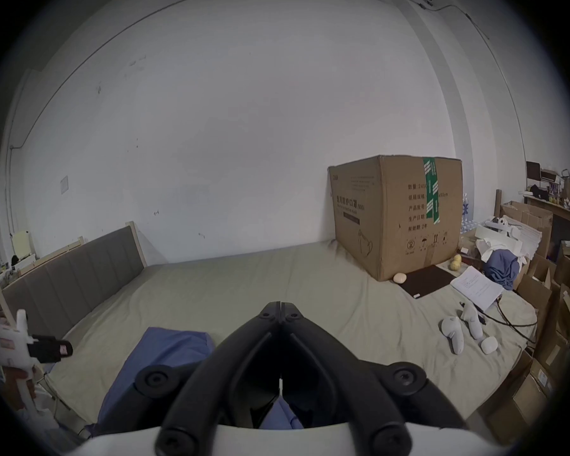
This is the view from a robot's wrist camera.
(1) Measure the point at column 271, row 173 to the point at column 137, row 206, straight line. Use m. Number only.
Solution: 1.071
(2) What's the spatial distance between the point at column 384, row 213 and the point at column 346, row 192? Use m. Number only.
Solution: 0.363
(3) At what distance from the camera does the point at column 318, row 221 appear? Use m. Number only.
Solution: 1.227
(4) Depth reading at the point at column 257, row 217? Use m. Number only.
Solution: 1.185
(5) The point at column 242, row 144 — depth? Use m. Number only.
Solution: 1.062
